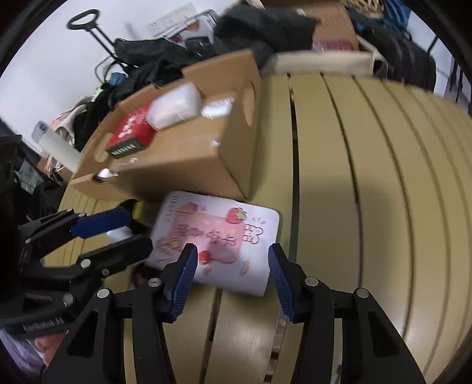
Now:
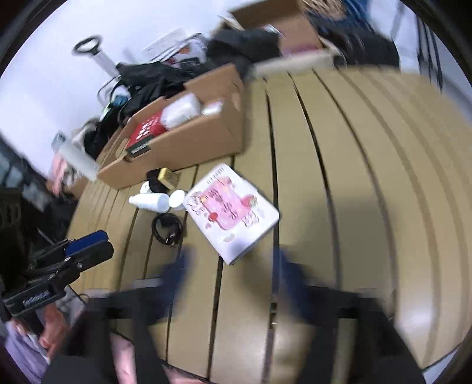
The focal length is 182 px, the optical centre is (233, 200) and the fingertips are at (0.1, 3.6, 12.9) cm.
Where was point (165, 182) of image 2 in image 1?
[142, 221]
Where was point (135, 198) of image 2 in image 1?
[110, 233]
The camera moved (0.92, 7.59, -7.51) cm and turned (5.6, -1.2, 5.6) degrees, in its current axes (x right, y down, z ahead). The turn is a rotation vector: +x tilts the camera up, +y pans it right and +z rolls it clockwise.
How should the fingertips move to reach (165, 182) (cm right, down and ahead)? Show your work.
Match in image 1: (142, 221)
Lens distortion: small
With the camera's turn undone = (142, 221) rotated by (-5.6, 1.2, -5.6) degrees = (148, 248)
Parallax in y = 248 - 182 = 66 px
Pixels from centre = 248 - 200 = 48 px
Depth = (focal length * move down - pixels from centre * move ahead) / parallax = (182 * 7.59 - 48 * (-7.51)) / 66 = (1381.38 - (-360.48)) / 66 = 1741.86 / 66 = 26.4 cm
Right of the camera ≈ -10.3 cm
Down from the camera ≈ -2.7 cm
From the fingertips = (right, down, depth) - fingertips = (-10.3, -2.7, 26.4) - (0.1, 3.6, 12.9) = (-10.4, -6.3, 13.5) cm
Would closing now pinch that exact spot? no
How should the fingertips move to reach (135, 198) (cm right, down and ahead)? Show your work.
Match in image 1: (110, 233)
Lens distortion: too large to triangulate
Depth ≈ 27.0 cm
Right of the camera ≈ -16.1 cm
Down from the camera ≈ -0.4 cm
From the fingertips = (right, down, depth) - fingertips = (-16.1, -0.4, 27.0) - (0.1, 3.6, 12.9) = (-16.2, -4.0, 14.1) cm
Would closing now pinch that exact spot? no
